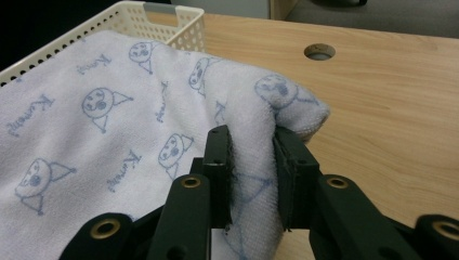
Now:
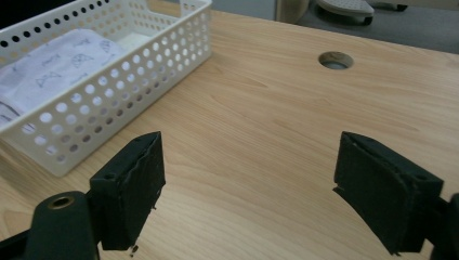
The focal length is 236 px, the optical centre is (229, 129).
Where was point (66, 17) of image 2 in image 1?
[79, 37]
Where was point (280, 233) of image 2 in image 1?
hidden
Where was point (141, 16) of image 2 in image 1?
[142, 28]
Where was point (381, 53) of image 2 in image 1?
[361, 41]
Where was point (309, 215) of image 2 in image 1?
hidden
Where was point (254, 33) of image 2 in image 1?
[246, 32]
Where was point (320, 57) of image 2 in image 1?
[306, 50]
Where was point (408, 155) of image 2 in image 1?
[380, 130]
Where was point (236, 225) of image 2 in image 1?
hidden
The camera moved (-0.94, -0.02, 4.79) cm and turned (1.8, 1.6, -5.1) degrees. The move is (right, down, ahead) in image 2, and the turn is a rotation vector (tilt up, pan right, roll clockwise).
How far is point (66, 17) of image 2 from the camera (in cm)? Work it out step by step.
Same point in image 1: (79, 37)
Lens distortion: small
Without the rotation = (79, 37) rotated by (-1.8, -1.6, 5.1) degrees = (80, 31)
Disparity in x = 80 - 66 = 14 px
Pixels from centre = 80 - 229 = -149 px
Depth = (focal length * move right - pixels from centre * move ahead) / disparity = (236 * (-0.94) - (-149) * 4.79) / 14 = (-221.84 - (-713.71)) / 14 = 491.87 / 14 = 35.1 cm
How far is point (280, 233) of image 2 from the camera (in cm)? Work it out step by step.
Same point in image 1: hidden, so can't triangulate
Estimated depth ≈ 19.0 cm
